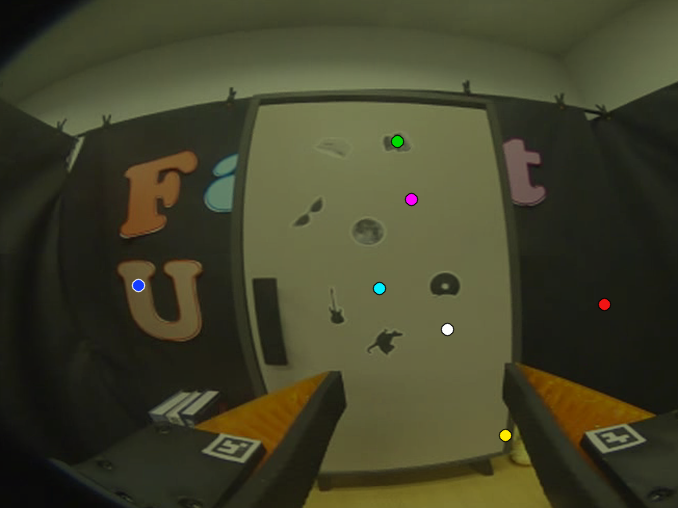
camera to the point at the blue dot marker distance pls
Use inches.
38.0 inches or so.

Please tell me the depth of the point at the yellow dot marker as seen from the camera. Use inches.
I'd say 16.6 inches.

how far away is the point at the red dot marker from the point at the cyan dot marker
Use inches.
About 42.4 inches apart.

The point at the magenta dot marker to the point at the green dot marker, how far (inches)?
Roughly 3.9 inches.

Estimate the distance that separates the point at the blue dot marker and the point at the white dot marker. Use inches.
38.0 inches or so.

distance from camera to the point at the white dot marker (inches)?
That's 16.6 inches.

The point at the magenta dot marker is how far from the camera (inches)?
I'd say 17.1 inches.

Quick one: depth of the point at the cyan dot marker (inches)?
16.8 inches.

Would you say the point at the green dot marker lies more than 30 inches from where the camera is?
No.

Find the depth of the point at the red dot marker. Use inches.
38.0 inches, roughly.

